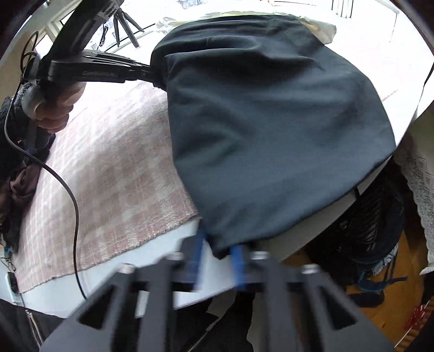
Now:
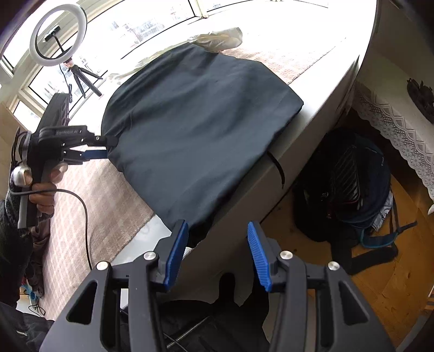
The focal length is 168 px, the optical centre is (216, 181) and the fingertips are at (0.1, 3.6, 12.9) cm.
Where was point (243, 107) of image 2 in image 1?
[348, 113]
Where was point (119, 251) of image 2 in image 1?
[116, 254]
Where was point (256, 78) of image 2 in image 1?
[363, 92]
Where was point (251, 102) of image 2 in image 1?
[356, 112]
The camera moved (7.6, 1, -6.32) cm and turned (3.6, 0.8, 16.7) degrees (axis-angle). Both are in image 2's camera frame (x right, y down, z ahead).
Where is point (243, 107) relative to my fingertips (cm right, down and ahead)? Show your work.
In image 1: (348, 113)
Lens distortion: too large to triangulate
Depth ≈ 20.1 cm
Right of the camera ≈ 3.5 cm
Down from the camera ≈ -9.7 cm
Offset = (right, down, depth) - fingertips = (3.5, -9.7, 20.1) - (0.1, 3.6, 12.9) = (3.4, -13.3, 7.2) cm
Is that point where the fingertips would close? no
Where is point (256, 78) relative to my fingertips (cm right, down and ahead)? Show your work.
In image 1: (363, 92)
Lens distortion: too large to triangulate
Depth ≈ 20.7 cm
Right of the camera ≈ 5.9 cm
Down from the camera ≈ -15.1 cm
Offset = (right, down, depth) - fingertips = (5.9, -15.1, 20.7) - (0.1, 3.6, 12.9) = (5.8, -18.7, 7.8) cm
Is that point where the fingertips would close? no
